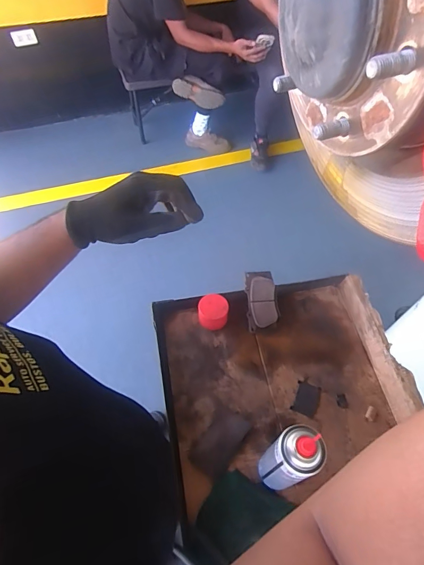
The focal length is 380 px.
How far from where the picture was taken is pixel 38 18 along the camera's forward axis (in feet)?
6.83

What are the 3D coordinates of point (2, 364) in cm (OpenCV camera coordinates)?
(-16.0, 6.2, 28.8)

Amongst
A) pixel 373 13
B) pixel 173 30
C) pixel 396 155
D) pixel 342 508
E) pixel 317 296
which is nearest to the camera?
pixel 373 13

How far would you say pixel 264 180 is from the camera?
2304 mm

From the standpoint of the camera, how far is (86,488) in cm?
66.1

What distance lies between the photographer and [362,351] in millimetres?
815

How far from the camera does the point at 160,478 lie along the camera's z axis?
67.5cm

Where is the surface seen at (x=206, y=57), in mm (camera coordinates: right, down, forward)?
(-27, -1225, 2039)

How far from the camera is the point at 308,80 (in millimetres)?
258

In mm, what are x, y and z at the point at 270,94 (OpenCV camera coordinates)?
(358, -1147, 2287)

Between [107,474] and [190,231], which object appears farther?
[190,231]

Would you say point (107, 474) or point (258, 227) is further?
point (258, 227)

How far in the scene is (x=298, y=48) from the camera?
0.25 m

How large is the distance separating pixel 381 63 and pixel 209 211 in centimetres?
200.2

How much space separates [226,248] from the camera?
2039 mm

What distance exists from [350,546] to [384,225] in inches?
9.42

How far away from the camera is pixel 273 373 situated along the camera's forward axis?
30.55 inches

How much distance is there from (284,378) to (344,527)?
523 mm

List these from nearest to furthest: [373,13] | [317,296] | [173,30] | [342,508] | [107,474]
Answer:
[373,13], [342,508], [107,474], [317,296], [173,30]

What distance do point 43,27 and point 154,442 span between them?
2.40 metres

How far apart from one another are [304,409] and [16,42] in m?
2.52

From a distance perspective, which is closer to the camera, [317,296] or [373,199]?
[373,199]

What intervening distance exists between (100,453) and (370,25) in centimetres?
73.4
